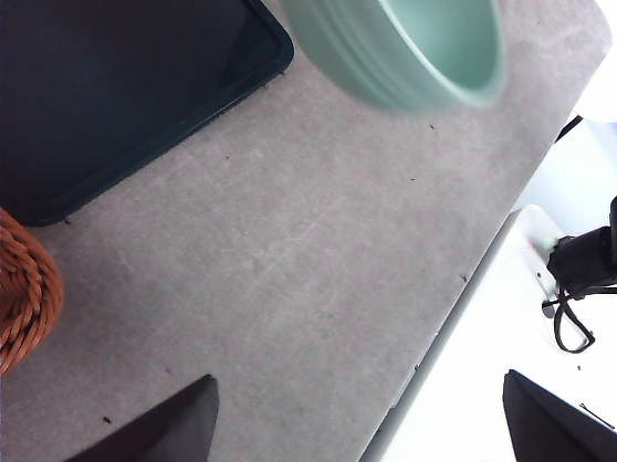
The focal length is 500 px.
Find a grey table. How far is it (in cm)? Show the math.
Location: (288, 287)
Endpoints: (161, 157), (438, 325)
Apparent size = sqrt((438 - 161)**2 + (325 - 157)**2) = 324 px
Actual size ~ 26.1 cm
Distance from the camera = focal length * actual size / apparent size = 500 * 26.1 / 324 = 40.3 cm
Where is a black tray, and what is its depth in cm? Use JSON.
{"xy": [110, 98], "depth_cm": 33.9}
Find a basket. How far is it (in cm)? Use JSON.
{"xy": [21, 292], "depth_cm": 24.3}
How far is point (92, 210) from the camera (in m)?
0.318
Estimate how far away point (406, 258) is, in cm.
44.7
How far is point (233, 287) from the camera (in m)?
0.354
